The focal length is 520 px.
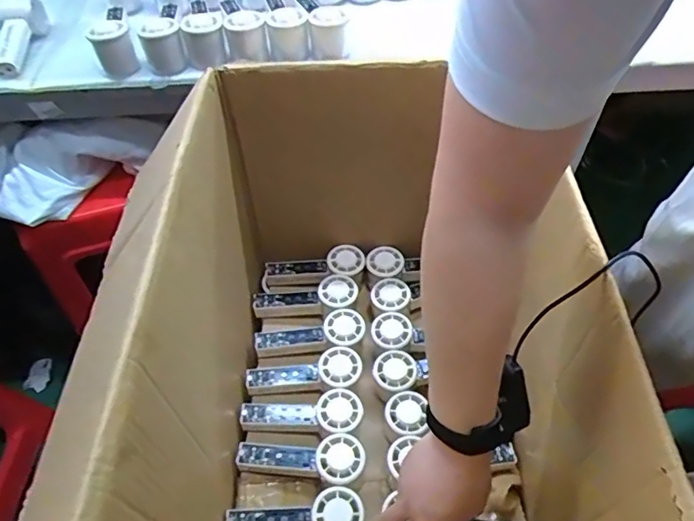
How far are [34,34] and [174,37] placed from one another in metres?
0.307

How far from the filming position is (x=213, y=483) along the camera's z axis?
0.561 metres

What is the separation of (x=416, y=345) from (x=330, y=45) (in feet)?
1.466

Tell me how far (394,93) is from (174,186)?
0.948ft

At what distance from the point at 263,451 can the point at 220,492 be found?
0.232 ft

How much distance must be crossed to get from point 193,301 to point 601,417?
384mm

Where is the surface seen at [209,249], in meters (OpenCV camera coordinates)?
(-0.152, -0.013, 0.574)

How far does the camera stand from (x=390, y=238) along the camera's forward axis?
0.783 m

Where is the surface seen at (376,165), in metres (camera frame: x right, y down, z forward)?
(0.038, -0.123, 0.668)

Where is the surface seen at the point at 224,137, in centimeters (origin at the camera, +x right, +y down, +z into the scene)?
(-13.9, -14.0, 58.5)

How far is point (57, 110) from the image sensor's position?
2.664ft

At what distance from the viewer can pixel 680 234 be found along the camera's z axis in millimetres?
522

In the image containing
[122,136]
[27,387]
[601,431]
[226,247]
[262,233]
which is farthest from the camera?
[27,387]

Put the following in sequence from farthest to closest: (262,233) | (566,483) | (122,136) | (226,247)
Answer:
(122,136) → (262,233) → (226,247) → (566,483)

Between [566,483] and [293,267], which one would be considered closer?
[566,483]

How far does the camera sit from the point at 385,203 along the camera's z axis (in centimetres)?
72.2

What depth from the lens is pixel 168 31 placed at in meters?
0.727

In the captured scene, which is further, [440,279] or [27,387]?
[27,387]

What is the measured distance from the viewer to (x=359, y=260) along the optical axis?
2.596 ft

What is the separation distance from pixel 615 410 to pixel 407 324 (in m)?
0.352

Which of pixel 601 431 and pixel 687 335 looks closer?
pixel 601 431

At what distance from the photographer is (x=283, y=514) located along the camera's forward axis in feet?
1.894

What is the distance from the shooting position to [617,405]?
0.383 metres
